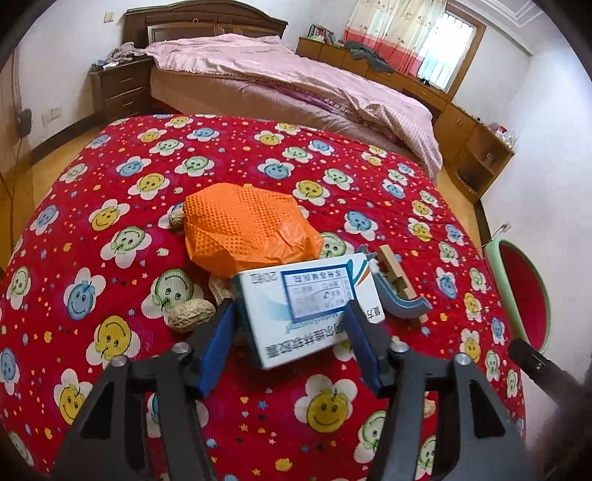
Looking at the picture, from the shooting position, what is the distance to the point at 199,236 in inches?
4.97

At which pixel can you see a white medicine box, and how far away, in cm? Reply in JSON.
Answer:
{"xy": [306, 306], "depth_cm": 11.4}

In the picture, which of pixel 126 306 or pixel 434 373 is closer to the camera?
pixel 434 373

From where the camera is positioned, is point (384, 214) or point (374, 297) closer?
point (374, 297)

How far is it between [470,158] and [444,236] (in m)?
2.65

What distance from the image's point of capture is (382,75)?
2.22 m

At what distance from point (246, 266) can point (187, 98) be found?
1.39 meters

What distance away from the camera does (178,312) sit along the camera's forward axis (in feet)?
0.37

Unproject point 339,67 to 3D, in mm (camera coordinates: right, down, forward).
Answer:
(644, -2469, 2415)

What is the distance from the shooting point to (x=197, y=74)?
0.90m

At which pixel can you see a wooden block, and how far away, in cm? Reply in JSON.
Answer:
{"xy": [395, 273], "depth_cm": 17.2}

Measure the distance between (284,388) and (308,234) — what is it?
0.10 meters

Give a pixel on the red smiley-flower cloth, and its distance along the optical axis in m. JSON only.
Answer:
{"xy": [111, 207], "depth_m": 0.151}

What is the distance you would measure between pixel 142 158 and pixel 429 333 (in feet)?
1.08

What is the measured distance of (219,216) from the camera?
141 mm

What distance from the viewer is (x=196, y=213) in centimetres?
14.1

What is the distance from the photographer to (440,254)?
22.3 centimetres

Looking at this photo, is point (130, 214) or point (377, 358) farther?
point (130, 214)

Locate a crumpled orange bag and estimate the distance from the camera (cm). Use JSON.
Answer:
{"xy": [248, 229], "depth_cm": 14.3}

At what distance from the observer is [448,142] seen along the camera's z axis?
7.050ft

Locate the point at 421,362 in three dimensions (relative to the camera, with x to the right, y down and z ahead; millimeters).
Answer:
(47, 43, 65)

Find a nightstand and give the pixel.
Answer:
(118, 89)
